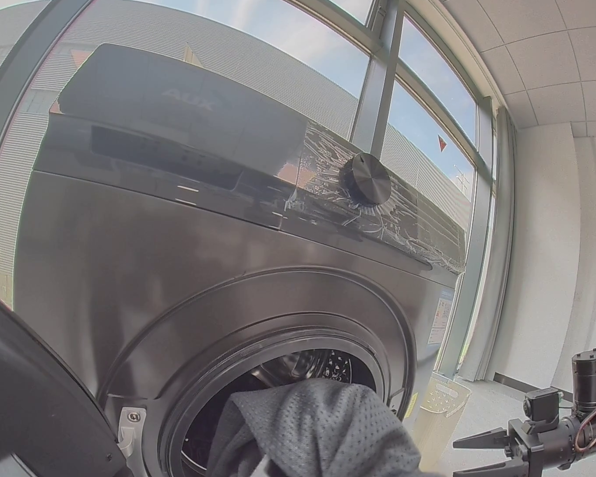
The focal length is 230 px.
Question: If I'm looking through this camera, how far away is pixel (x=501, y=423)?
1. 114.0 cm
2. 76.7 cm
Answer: 2

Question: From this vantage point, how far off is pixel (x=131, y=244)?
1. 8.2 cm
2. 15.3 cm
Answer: 2

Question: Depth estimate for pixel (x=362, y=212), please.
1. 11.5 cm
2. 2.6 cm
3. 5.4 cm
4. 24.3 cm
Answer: 4

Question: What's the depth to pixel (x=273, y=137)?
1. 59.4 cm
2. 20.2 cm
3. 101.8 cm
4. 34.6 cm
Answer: 2

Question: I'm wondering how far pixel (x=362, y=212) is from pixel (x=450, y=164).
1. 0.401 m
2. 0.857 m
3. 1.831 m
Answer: 3

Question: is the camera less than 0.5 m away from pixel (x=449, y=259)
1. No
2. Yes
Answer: 2

